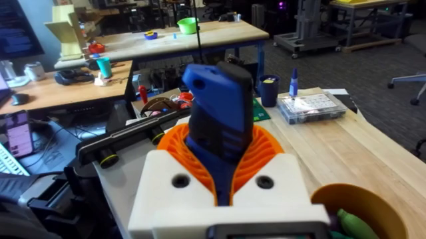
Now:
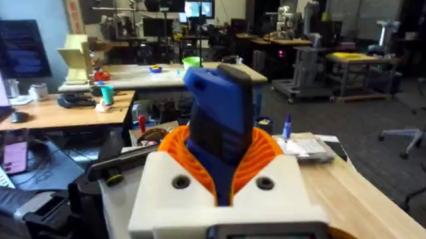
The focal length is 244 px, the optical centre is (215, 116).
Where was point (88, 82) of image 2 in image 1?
[83, 56]
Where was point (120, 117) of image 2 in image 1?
[120, 89]
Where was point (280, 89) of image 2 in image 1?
[283, 44]
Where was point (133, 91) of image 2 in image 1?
[131, 61]
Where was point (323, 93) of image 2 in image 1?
[328, 45]
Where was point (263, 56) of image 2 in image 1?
[262, 9]
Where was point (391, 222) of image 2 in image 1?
[407, 172]
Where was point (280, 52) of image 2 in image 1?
[280, 3]
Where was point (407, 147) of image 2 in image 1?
[418, 92]
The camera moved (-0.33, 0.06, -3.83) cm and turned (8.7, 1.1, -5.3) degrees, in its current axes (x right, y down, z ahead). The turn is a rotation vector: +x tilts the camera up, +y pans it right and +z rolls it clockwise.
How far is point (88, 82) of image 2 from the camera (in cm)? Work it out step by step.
Same point in image 1: (83, 56)
Lens distortion: small
Corrected for the turn = (83, 56) rotated by (-8.7, -1.1, 5.3) degrees = (85, 82)
Parallax in x = 85 - 88 = -3 px, too small to triangulate
Depth by eye ~ 199.2 cm
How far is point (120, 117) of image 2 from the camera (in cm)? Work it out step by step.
Same point in image 1: (120, 89)
Lens distortion: small
Corrected for the turn = (120, 89) rotated by (-8.7, -1.1, 5.3) degrees = (117, 117)
Parallax in x = 117 - 120 = -3 px, too small to triangulate
Depth by eye ~ 144.1 cm
